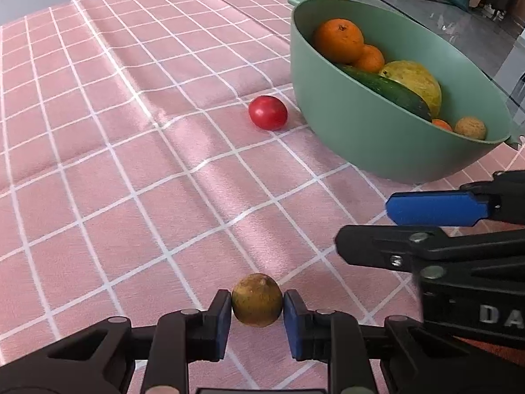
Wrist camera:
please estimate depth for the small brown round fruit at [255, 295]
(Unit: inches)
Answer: 5.6 in.
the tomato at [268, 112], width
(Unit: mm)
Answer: About 30 mm.
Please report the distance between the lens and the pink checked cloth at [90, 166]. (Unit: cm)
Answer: The depth is 20.4 cm.
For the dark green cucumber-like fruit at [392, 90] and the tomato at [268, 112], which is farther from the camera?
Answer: Farther: the tomato
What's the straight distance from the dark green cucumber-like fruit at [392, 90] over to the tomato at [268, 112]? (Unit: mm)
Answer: Close to 93 mm.
